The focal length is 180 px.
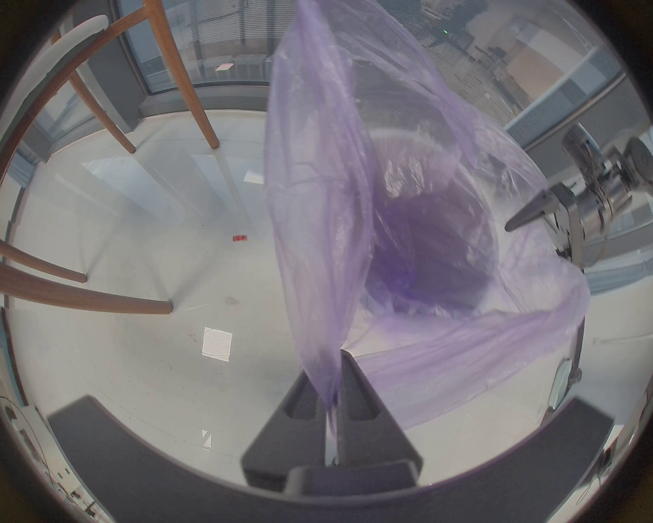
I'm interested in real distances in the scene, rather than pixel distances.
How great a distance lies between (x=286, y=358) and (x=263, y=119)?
0.62 metres

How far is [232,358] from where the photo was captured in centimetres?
30.5

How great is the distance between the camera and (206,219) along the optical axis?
339mm

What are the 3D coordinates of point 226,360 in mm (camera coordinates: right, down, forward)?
(-203, 199, 302)

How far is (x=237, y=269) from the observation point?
1.102 ft

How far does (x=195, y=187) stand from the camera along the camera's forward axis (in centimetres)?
34.3

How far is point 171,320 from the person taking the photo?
29.2 centimetres

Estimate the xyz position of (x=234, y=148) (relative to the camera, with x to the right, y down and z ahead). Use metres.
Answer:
(-0.235, -0.293, 0.375)

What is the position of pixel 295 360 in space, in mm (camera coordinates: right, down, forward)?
(-62, 200, 328)

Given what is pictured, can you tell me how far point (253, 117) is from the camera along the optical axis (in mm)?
401

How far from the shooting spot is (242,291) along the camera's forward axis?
33.1 centimetres

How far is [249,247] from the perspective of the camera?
0.35 m

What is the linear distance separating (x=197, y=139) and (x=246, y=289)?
1.465ft

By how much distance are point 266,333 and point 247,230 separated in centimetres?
21.5

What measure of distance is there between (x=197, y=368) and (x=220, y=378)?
0.177 feet

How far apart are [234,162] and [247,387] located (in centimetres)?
51.1

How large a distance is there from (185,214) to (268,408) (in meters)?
0.46

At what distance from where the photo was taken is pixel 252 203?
361mm
